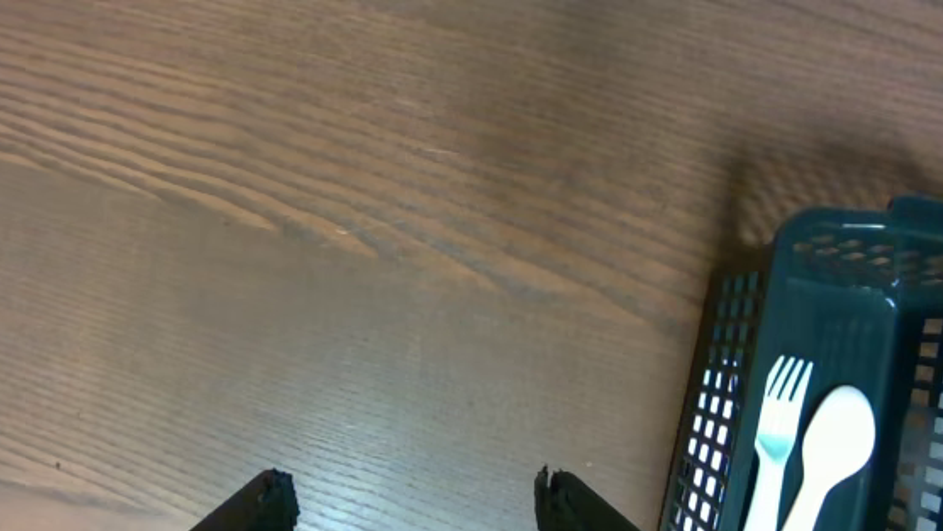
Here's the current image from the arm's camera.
Sideways adjustment for the container seen at (833, 297)?
Answer:
0.235 meters to the right, approximately.
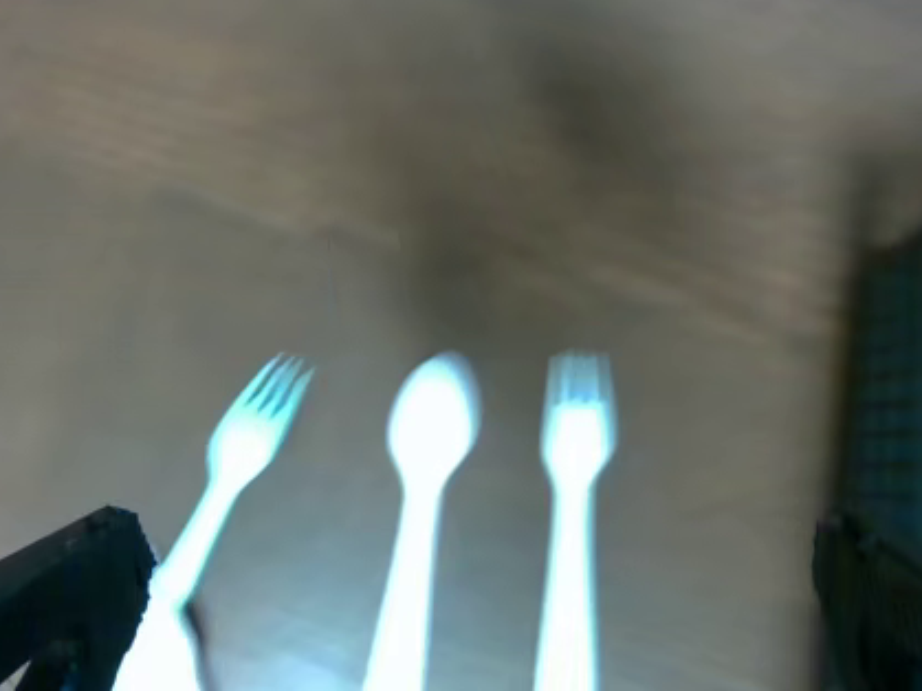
Sideways adjustment for the white spoon seen at (432, 434)?
Answer:
0.018 meters to the left, approximately.
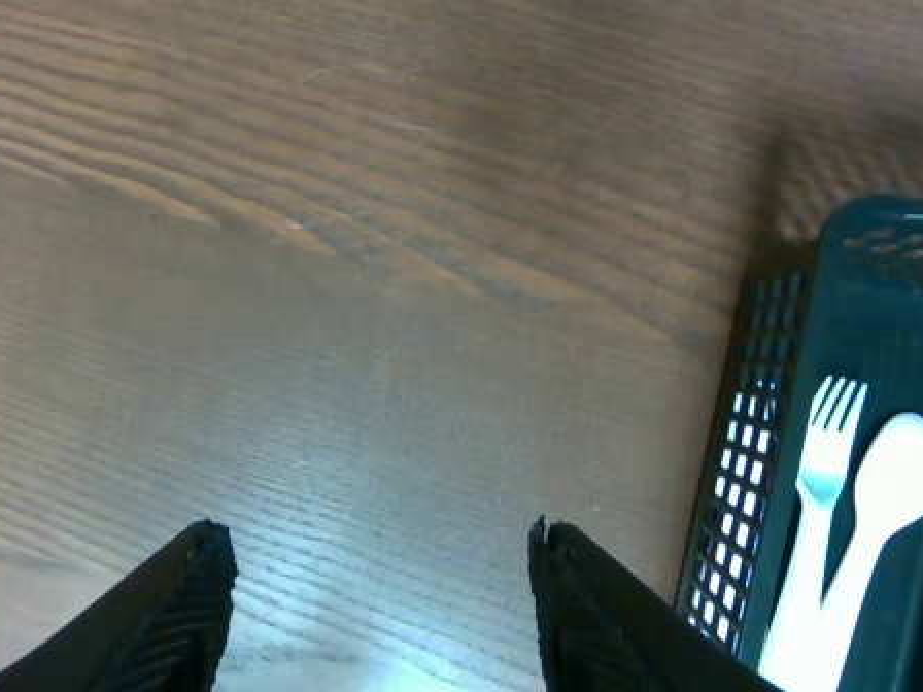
Sideways adjustment for the container seen at (884, 303)?
Answer:
0.232 meters to the right, approximately.
